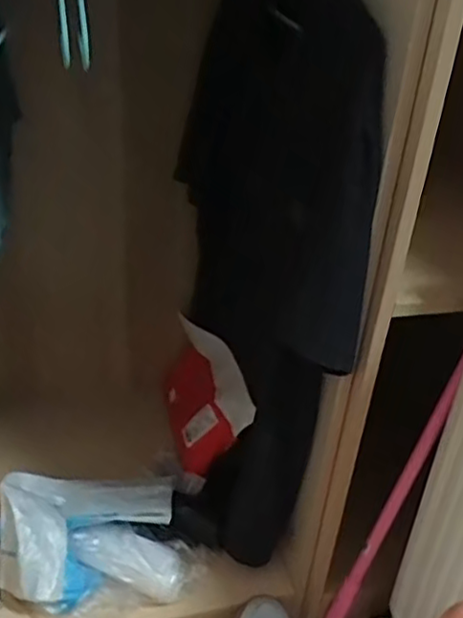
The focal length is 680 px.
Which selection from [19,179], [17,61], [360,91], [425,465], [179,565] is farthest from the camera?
[19,179]

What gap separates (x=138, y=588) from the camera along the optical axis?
883 millimetres

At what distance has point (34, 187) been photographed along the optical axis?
114.4cm

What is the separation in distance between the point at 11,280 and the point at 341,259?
70.6cm

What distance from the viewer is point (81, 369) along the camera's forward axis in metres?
1.276

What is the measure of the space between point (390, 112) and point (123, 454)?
36.01 inches

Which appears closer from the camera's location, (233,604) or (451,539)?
(451,539)

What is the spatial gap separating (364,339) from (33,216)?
66.9cm

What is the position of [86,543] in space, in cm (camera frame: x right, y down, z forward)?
(-19.7, 32.0, 91.7)

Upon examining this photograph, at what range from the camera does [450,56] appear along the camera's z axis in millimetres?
581

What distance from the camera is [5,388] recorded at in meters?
1.260

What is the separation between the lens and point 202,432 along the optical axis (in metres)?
1.069

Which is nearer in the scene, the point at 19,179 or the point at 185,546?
the point at 185,546

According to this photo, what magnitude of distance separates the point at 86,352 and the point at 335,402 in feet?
2.011

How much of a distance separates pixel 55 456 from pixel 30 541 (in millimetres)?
441

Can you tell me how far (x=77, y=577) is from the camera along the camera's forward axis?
882 millimetres

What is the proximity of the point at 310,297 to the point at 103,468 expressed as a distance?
2.439 feet

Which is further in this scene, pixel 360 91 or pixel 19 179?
pixel 19 179

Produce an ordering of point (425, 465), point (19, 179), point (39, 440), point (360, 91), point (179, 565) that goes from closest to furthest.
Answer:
point (360, 91) → point (425, 465) → point (179, 565) → point (19, 179) → point (39, 440)

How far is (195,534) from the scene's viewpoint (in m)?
0.948

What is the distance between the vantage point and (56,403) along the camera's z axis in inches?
50.63

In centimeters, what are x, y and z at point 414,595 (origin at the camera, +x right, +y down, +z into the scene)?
(22.4, 35.2, 79.8)

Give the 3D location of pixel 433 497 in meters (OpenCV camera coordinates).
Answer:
(0.241, 0.225, 0.783)
